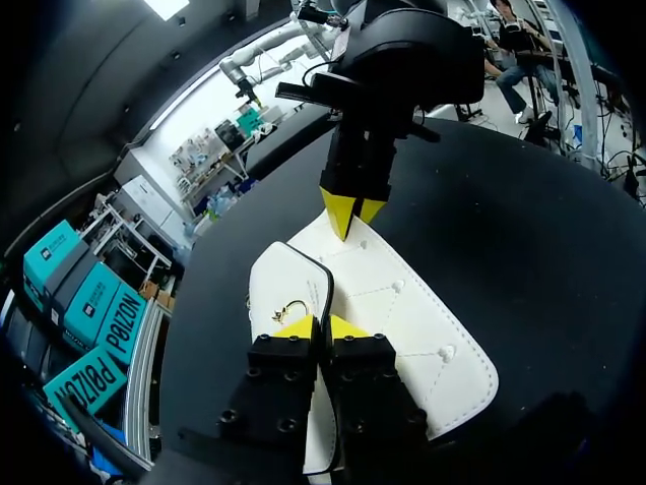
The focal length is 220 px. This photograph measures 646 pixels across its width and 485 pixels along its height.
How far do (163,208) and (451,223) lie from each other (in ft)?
14.76

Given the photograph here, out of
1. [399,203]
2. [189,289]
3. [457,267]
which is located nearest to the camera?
[457,267]

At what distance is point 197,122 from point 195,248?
444.2cm

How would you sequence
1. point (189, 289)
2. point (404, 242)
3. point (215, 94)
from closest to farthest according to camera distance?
point (404, 242) < point (189, 289) < point (215, 94)

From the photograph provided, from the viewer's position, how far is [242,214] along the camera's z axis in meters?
0.55

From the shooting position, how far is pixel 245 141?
3.76 metres

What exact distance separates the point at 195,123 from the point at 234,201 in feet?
7.02

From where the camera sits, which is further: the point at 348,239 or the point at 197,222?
the point at 197,222

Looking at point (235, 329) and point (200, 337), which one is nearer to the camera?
point (235, 329)

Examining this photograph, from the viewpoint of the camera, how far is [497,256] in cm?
13.0

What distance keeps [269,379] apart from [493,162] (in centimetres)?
29.5

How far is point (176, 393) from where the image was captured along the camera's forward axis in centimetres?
21.5

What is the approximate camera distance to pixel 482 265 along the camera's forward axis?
0.442ft

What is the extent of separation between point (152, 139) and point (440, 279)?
543.7 cm

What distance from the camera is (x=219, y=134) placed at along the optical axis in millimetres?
3559

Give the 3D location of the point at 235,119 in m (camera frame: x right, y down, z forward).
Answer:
(-1.846, -2.587, 3.724)

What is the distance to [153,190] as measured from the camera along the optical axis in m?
3.21

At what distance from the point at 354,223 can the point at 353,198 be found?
0.068ft

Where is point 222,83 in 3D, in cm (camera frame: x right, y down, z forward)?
(-209.2, -332.2, 323.3)

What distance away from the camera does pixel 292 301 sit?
0.501 feet

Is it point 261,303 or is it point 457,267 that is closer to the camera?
point 457,267

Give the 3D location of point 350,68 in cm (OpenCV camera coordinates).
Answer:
(1.7, -10.3, 9.6)

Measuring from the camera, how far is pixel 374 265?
141mm
